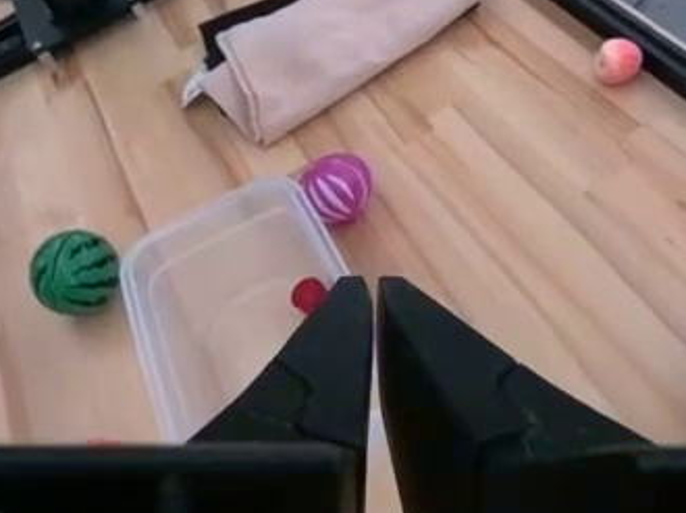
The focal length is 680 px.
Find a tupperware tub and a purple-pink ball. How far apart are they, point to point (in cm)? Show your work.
Tupperware tub: pixel (217, 266), depth ≈ 44.7 cm
Purple-pink ball: pixel (335, 179), depth ≈ 46.1 cm
Difference in the image plane ≈ 9.8 cm
Depth difference = 46.1 - 44.7 = 1.4 cm
Total distance = √(difference in the image plane² + depth difference²) = √(9.8² + 1.4²) = 9.9 cm
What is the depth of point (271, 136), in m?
0.547
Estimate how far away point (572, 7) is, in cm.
56.0
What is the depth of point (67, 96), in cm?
65.1
